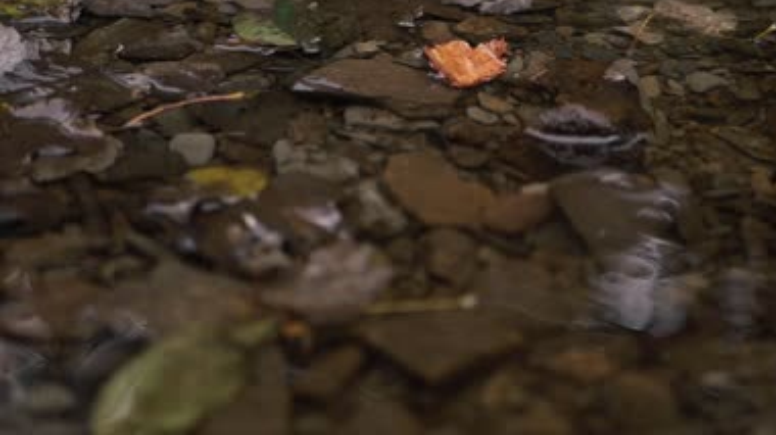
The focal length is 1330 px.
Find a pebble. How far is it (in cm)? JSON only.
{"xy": [442, 342], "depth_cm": 77.8}
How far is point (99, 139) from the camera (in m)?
0.916
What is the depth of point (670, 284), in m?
0.840
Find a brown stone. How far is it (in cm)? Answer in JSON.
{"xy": [435, 190], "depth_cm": 89.3}
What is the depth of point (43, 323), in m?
0.785
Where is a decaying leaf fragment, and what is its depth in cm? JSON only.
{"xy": [468, 62], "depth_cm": 102.4}
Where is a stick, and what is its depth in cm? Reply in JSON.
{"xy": [182, 105], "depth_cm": 96.1}
